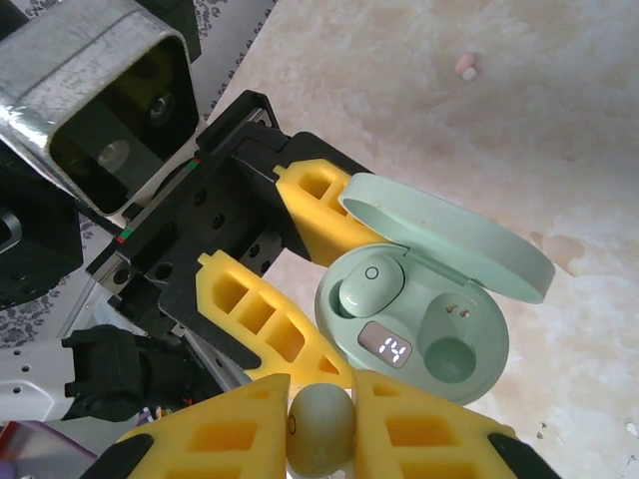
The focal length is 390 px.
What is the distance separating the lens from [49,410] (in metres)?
0.346

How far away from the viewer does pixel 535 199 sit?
32.3 cm

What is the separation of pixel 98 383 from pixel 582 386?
1.344 feet

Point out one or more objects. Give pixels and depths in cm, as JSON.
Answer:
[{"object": "case", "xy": [479, 374], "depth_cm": 10.4}, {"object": "small pink bud", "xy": [466, 67], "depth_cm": 37.7}]

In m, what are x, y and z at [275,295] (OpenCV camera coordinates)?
(-0.014, 0.016, 0.123)

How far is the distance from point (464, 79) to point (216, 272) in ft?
1.184

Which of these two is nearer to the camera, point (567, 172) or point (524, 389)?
point (524, 389)

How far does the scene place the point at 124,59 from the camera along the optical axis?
0.269ft

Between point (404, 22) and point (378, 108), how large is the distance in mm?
109

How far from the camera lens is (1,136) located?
8.3 centimetres

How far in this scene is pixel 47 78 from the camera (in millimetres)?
79

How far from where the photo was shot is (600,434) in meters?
0.262

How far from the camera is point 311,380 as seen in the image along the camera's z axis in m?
0.115

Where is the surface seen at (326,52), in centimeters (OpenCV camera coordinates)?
(0.9, -24.8, 50.6)

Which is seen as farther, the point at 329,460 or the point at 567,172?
the point at 567,172

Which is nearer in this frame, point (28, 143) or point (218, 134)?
point (28, 143)

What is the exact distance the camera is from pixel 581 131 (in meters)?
0.316

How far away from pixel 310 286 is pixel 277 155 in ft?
0.970
